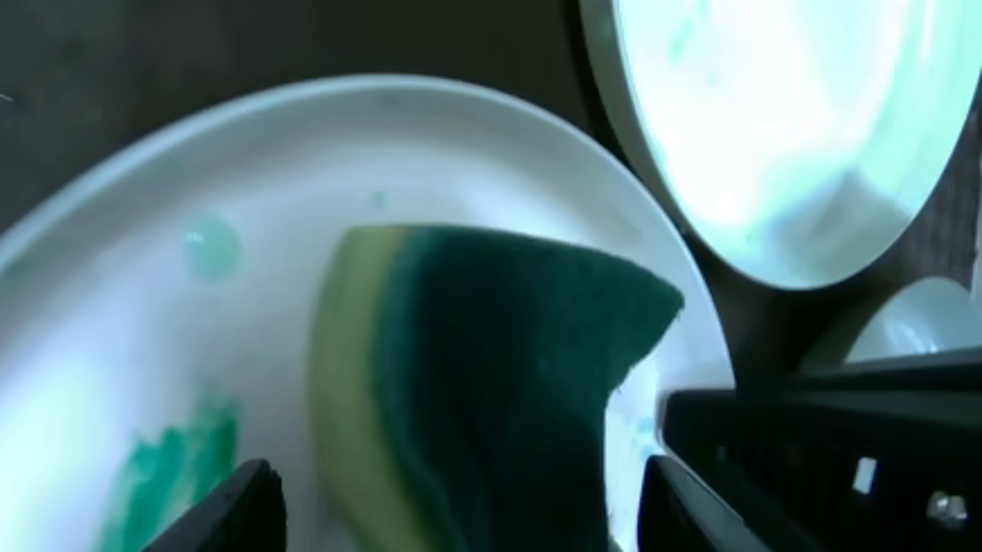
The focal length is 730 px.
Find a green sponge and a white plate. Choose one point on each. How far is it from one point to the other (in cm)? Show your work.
Green sponge: pixel (485, 330), depth ≈ 11.8 cm
White plate: pixel (113, 334), depth ≈ 11.1 cm
Difference in the image plane ≈ 5.7 cm
Depth difference = 11.8 - 11.1 = 0.7 cm
Distance = √(difference in the image plane² + depth difference²) = √(5.7² + 0.7²) = 5.7 cm
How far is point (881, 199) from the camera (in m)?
0.236
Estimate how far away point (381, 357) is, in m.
0.118
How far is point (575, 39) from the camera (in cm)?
18.0
